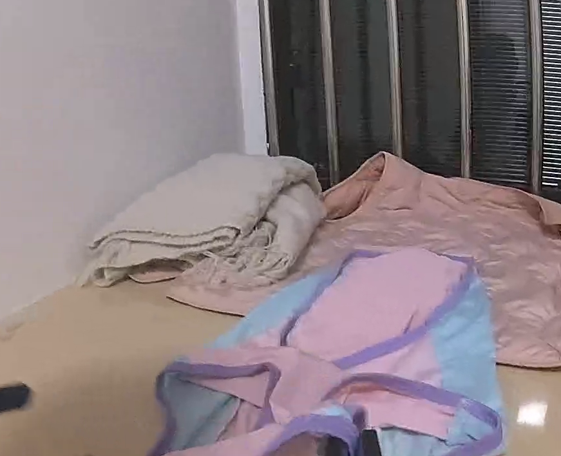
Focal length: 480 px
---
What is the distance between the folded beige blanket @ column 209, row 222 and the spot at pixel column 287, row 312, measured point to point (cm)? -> approx. 19.3 cm
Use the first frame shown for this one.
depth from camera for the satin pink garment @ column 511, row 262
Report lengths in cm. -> approx. 55.2 cm
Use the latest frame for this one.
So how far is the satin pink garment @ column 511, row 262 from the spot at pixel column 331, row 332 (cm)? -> approx. 27.9 cm
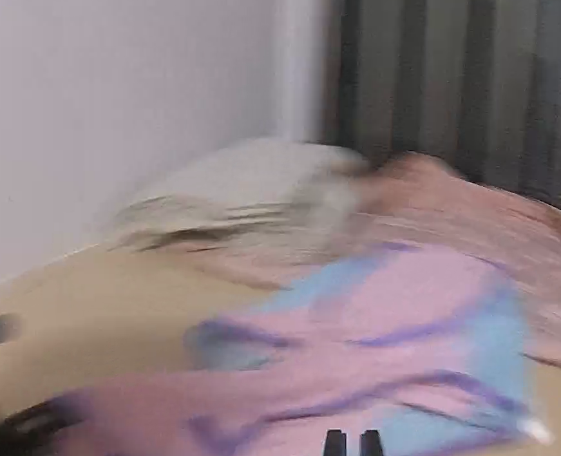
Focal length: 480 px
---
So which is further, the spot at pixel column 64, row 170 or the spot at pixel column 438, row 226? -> the spot at pixel column 438, row 226
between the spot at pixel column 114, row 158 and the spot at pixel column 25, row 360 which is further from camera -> the spot at pixel column 114, row 158
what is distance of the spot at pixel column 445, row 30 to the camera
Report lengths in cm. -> approx. 86.6 cm
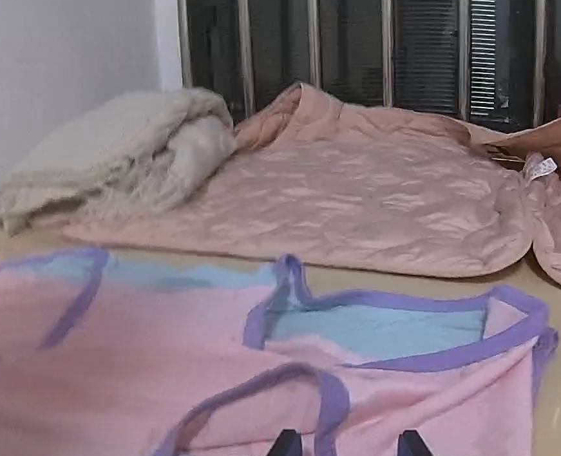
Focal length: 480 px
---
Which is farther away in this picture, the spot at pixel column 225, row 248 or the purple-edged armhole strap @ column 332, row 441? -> the spot at pixel column 225, row 248
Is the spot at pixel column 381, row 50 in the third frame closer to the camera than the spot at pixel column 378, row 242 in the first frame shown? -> no
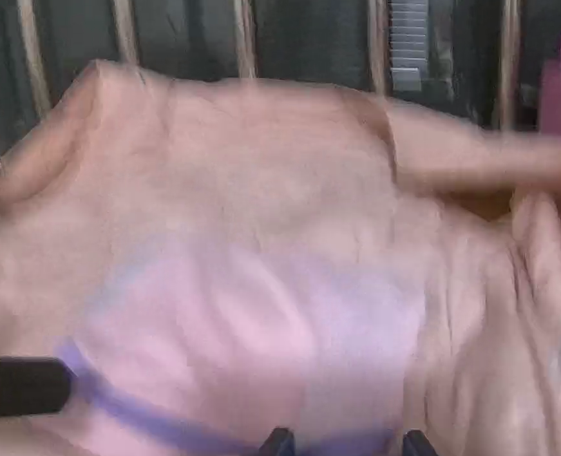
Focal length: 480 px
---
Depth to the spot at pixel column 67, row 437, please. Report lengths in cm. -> approx. 17.6 cm
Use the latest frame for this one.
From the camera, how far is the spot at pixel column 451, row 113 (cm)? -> approx. 51.5 cm
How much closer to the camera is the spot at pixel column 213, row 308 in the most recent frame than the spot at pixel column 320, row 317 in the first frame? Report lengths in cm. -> 21.7 cm
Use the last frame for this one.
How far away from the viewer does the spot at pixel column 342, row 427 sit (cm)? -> approx. 16.3 cm
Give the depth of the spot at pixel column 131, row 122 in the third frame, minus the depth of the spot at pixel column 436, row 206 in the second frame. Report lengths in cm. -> -25.4 cm
